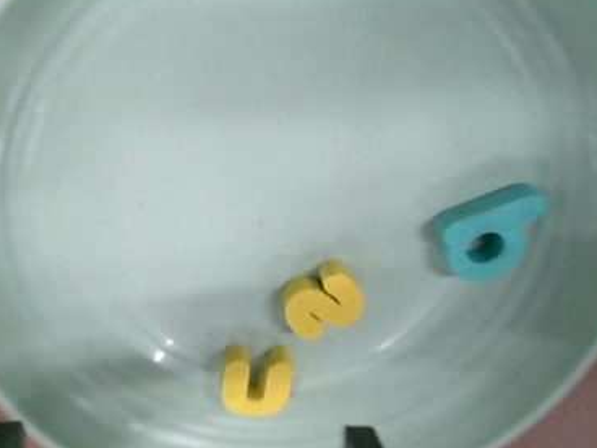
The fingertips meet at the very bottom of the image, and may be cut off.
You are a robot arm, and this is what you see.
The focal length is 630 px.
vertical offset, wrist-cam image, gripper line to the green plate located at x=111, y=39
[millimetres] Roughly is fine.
106 mm up
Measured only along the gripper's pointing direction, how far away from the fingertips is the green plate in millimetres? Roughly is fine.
14 mm
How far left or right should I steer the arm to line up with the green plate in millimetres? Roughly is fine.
20 mm left
